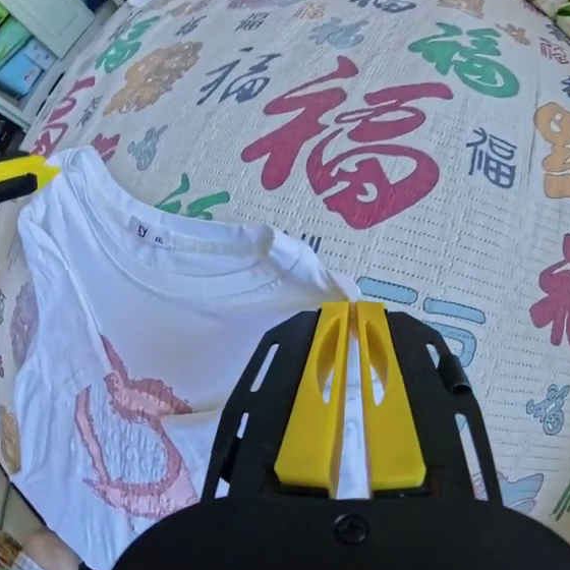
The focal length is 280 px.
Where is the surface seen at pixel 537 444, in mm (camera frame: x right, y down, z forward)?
(267, 175, 193)

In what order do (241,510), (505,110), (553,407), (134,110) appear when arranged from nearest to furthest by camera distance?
(241,510)
(553,407)
(505,110)
(134,110)

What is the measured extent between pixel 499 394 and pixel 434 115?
1.077ft

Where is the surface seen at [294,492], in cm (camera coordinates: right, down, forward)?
(0.0, 4.7, 5.5)

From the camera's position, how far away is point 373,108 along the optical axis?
29.7 centimetres

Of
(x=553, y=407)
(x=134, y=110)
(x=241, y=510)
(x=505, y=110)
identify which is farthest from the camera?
(x=134, y=110)

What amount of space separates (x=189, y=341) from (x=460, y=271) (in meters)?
0.296

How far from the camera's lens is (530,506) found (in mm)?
180

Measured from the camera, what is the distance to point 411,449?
5.5 centimetres

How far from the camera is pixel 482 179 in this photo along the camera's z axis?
25.1 centimetres

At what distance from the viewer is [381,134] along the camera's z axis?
0.288 m

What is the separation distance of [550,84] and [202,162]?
0.526 meters

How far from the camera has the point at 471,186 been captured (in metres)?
0.253

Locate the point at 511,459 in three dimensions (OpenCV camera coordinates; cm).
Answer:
(23.2, 18.8, 19.9)

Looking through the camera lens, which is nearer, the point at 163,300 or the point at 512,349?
the point at 512,349

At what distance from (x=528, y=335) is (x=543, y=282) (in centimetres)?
6.2

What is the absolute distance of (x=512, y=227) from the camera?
0.776 ft

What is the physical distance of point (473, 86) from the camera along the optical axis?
0.271m

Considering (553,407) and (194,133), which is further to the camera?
(194,133)

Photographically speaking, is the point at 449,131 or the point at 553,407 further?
the point at 449,131

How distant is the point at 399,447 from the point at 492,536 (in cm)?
3.0

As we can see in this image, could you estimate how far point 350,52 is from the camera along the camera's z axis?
324 millimetres

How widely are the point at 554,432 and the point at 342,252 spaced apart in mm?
318
